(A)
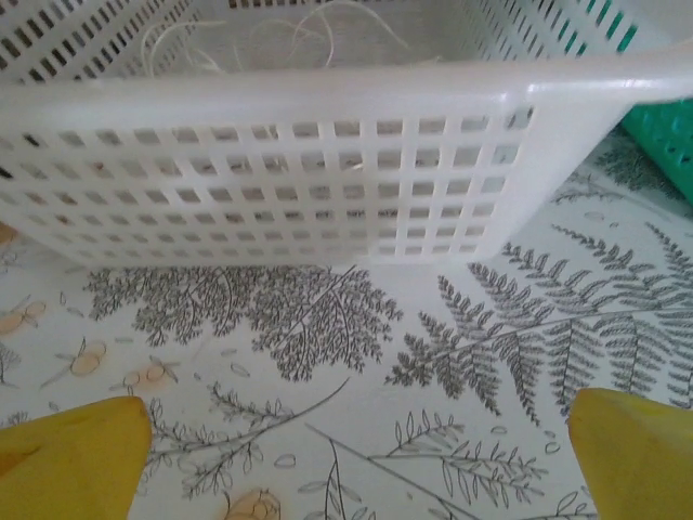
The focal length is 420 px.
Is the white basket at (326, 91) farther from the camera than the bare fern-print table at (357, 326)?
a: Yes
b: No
b
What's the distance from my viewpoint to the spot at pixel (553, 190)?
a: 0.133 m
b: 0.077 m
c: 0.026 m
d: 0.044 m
a
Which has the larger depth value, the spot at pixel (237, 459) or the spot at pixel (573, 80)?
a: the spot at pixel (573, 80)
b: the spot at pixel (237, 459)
b
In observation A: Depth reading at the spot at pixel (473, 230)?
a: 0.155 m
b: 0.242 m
a
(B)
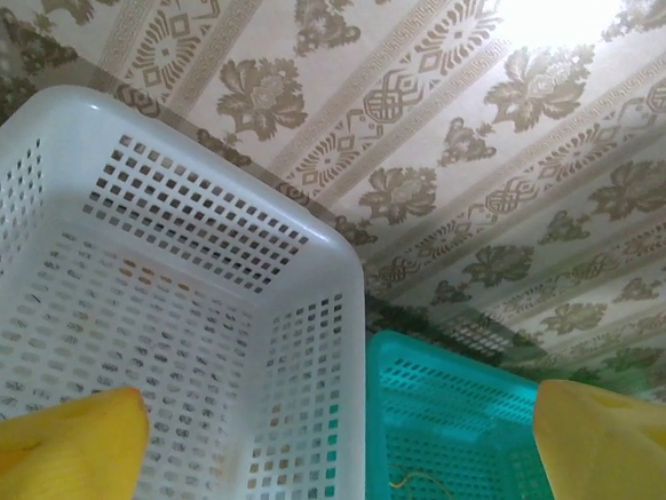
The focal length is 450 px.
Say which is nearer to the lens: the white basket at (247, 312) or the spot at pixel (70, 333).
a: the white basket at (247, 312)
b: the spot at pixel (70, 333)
b
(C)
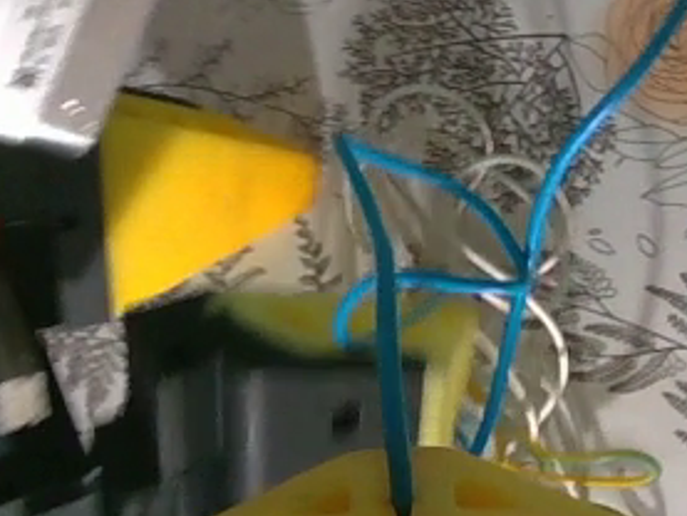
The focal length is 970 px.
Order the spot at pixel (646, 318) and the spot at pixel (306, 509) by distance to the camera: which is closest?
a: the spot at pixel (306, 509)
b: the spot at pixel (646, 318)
a
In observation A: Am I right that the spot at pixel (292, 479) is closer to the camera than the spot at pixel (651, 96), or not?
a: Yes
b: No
b
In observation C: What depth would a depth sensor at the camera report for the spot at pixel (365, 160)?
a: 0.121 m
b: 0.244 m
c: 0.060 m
b
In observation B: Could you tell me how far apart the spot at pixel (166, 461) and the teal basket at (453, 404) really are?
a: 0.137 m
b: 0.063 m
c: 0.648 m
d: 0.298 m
d
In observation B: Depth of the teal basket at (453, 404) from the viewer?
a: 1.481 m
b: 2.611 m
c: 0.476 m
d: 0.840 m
c
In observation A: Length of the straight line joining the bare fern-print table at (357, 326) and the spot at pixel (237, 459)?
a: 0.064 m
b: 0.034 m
a
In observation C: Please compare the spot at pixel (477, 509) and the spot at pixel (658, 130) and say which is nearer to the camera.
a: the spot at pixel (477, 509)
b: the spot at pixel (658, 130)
a
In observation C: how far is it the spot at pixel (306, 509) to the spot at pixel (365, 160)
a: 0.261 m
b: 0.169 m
b
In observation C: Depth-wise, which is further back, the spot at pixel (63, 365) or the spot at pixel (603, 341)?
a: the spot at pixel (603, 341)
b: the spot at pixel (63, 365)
b
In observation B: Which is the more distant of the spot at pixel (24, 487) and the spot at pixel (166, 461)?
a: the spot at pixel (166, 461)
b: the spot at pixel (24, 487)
a
